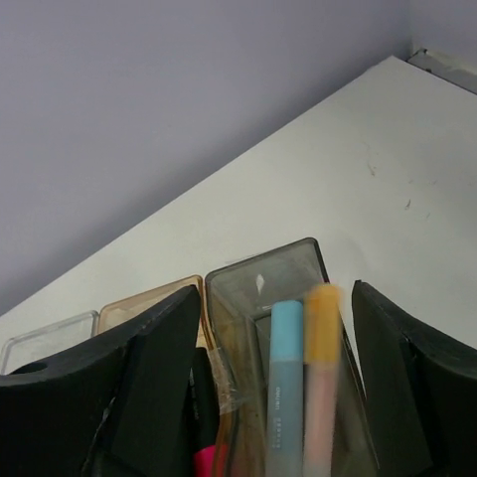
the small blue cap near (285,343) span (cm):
4.1
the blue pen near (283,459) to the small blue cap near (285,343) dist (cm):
6.9
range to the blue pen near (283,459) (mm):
229
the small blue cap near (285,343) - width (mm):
21
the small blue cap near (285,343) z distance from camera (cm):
26.4
